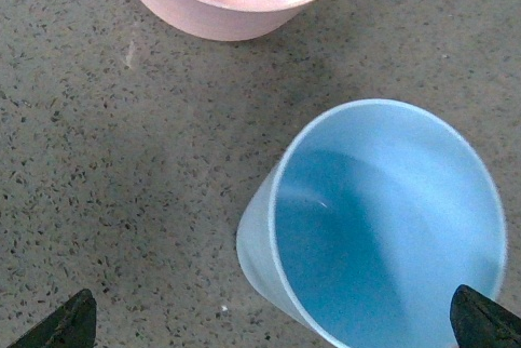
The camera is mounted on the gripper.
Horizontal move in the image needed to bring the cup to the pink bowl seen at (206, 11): left.
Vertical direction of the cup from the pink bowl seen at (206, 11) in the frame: down
